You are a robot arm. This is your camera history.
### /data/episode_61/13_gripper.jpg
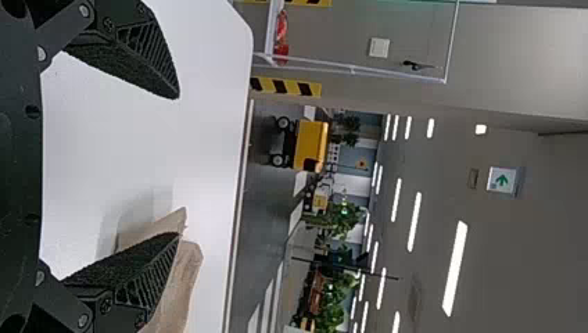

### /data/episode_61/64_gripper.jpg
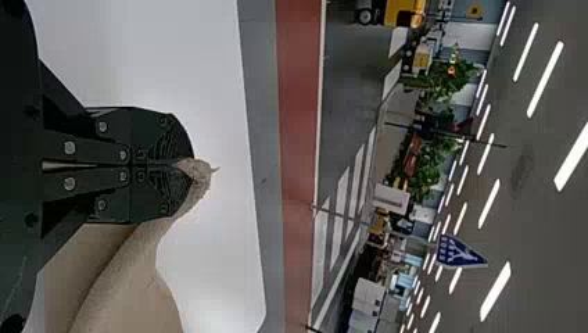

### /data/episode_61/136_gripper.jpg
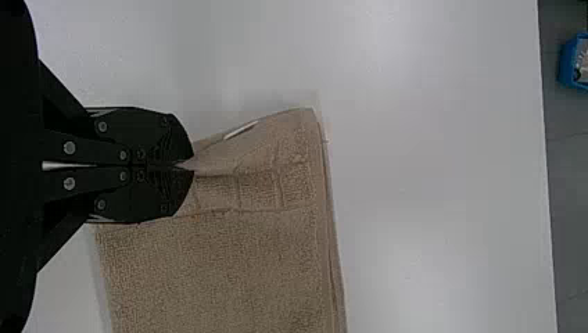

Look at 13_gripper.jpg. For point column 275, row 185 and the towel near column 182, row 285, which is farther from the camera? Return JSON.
{"estimate": "point column 275, row 185"}
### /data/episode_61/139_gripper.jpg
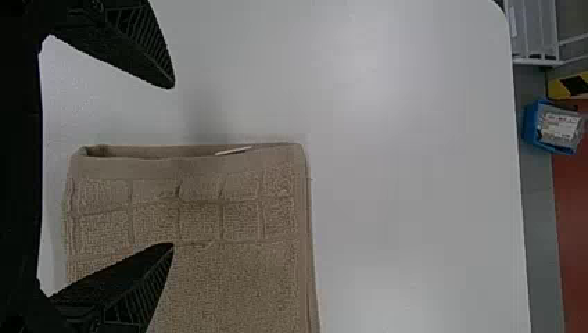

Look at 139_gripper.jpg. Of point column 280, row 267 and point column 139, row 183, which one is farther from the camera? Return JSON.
{"estimate": "point column 280, row 267"}
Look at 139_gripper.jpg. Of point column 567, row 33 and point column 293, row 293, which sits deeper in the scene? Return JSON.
{"estimate": "point column 567, row 33"}
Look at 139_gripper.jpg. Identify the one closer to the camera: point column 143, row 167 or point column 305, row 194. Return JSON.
{"estimate": "point column 143, row 167"}
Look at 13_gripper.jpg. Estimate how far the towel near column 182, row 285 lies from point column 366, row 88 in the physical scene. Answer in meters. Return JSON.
{"estimate_m": 1.90}
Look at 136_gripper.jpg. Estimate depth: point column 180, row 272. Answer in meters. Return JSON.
{"estimate_m": 0.22}
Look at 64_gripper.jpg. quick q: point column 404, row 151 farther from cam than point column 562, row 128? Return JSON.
{"estimate": true}
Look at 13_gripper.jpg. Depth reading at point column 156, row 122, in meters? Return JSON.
{"estimate_m": 0.38}
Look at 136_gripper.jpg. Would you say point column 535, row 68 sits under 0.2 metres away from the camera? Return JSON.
{"estimate": false}
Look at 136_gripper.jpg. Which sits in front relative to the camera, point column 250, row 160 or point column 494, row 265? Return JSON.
{"estimate": "point column 250, row 160"}
